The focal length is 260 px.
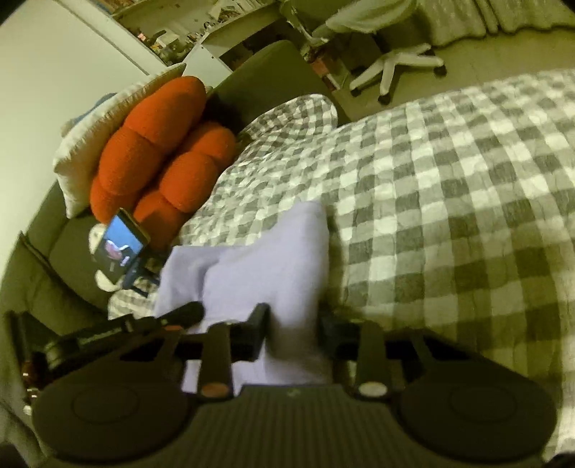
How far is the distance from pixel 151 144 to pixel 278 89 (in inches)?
10.64

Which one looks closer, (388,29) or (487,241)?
(487,241)

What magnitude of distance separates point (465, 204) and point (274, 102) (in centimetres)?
47.5

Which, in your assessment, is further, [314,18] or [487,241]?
[314,18]

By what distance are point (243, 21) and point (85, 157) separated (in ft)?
3.42

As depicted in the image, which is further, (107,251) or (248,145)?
(248,145)

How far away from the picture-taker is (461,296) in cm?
11.1

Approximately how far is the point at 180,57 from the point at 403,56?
1.10 m

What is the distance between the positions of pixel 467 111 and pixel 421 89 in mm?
1057

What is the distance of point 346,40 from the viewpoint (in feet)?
3.43

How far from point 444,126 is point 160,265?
48.1cm

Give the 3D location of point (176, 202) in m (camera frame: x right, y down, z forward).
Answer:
(-0.209, -0.082, 0.443)

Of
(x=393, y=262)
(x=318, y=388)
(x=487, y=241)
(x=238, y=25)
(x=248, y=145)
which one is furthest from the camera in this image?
(x=238, y=25)

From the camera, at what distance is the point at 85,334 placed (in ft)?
0.45

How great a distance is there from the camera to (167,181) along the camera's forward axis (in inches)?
17.52

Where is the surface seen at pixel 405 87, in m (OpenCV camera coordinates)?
(0.530, -0.763, 1.030)

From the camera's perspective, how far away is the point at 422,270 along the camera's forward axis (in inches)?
5.29

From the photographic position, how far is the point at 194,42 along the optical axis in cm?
112.3

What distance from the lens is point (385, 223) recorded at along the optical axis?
170mm

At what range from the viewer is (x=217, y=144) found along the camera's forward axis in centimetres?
47.1

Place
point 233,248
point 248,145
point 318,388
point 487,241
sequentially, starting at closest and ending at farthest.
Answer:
point 318,388
point 487,241
point 233,248
point 248,145

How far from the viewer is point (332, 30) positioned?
87.0cm

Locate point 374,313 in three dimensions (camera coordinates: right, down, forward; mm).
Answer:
(44, 36, 141)
